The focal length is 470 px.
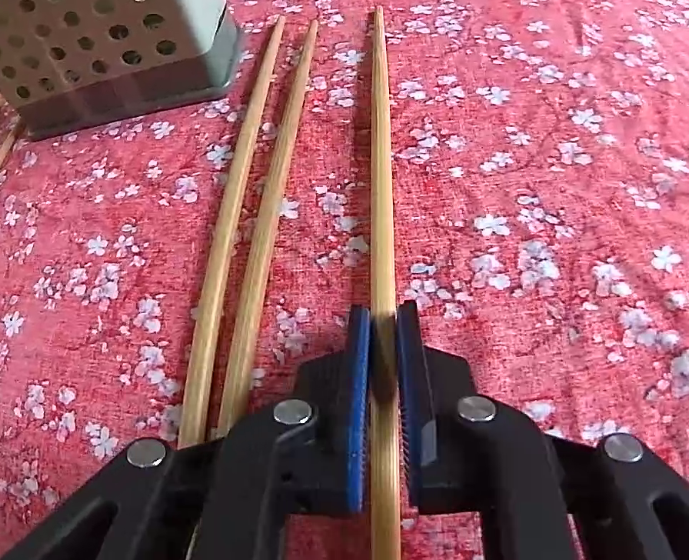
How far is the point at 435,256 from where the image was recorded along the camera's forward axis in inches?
5.64

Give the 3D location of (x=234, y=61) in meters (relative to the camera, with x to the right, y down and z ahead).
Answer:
(-0.054, -0.102, 0.205)

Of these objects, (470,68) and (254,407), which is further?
(470,68)

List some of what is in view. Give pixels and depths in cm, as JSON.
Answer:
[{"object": "long bamboo chopstick", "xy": [381, 162], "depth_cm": 16.0}, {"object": "red flowered cloth", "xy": [654, 162], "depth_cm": 14.4}]

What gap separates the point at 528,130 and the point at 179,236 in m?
0.13

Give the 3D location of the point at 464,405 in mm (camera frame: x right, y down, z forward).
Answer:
(20, 22, 79)

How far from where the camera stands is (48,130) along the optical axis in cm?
21.2

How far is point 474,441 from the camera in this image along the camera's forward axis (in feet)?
0.24

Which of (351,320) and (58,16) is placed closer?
(351,320)

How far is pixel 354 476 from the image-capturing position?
0.07 metres

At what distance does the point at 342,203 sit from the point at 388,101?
50 mm

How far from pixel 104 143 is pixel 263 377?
14.5cm

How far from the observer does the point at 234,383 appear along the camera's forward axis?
0.13m

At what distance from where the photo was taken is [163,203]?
17.4 centimetres

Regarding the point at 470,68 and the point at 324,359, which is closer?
the point at 324,359

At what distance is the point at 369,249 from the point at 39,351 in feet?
0.42

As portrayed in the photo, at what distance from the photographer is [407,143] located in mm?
167

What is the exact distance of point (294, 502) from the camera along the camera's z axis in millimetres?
70
